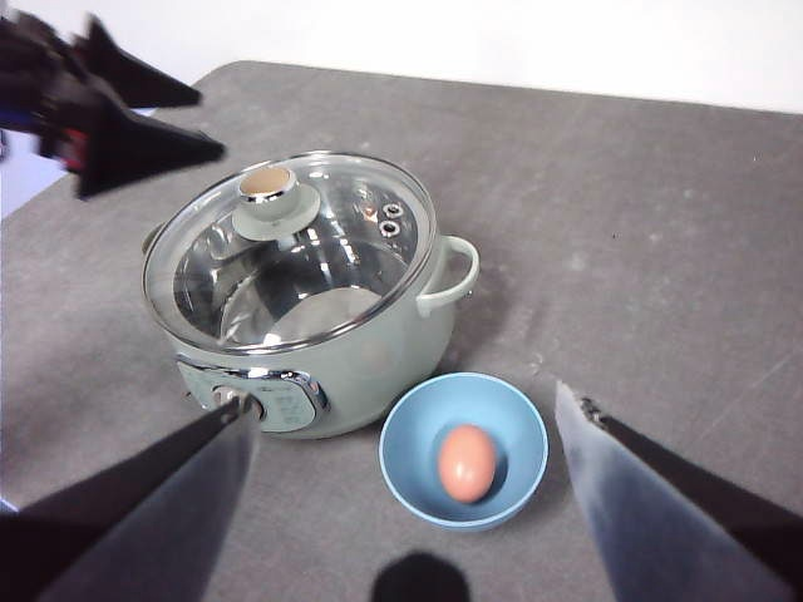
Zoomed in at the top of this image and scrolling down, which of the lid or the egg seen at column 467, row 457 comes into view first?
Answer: The lid.
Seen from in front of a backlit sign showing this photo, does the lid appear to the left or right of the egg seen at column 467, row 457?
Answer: Left.
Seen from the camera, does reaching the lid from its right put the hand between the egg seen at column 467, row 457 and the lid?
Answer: Yes.
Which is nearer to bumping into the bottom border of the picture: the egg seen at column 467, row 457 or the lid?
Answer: The egg.
